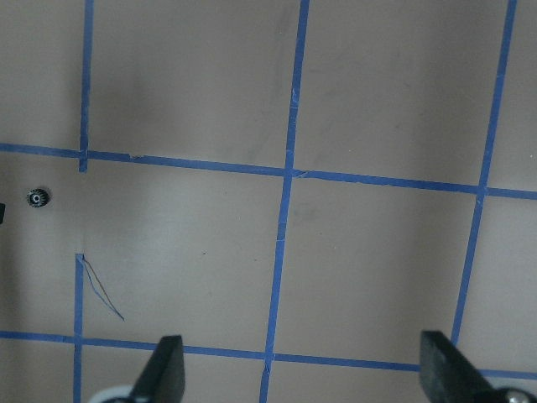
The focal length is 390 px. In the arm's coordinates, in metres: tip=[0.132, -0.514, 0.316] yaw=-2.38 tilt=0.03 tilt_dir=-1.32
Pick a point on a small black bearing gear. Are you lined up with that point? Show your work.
Small black bearing gear: pixel (38, 197)
Going straight down, the gripper lands at: (276, 226)
Offset right in the image ≈ -0.287 m
Offset up in the image ≈ 0.043 m
Image right, in the arm's axes = (cos(yaw), sin(yaw)) = (cos(-2.38), sin(-2.38)) = (-0.724, -0.690)
Image up, in the arm's axes = (-sin(yaw), cos(yaw)) = (0.690, -0.724)
Move = offset right × image right + offset up × image up = -0.287 × (-0.724, -0.690) + 0.043 × (0.690, -0.724) = (0.237, 0.167) m
Target = tip + move = (0.132, -0.514) + (0.237, 0.167) = (0.369, -0.347) m
Distance to move = √(0.237² + 0.167²) = 0.290 m
Lined up (within 0.02 m)? 0.290 ≥ 0.02, so no
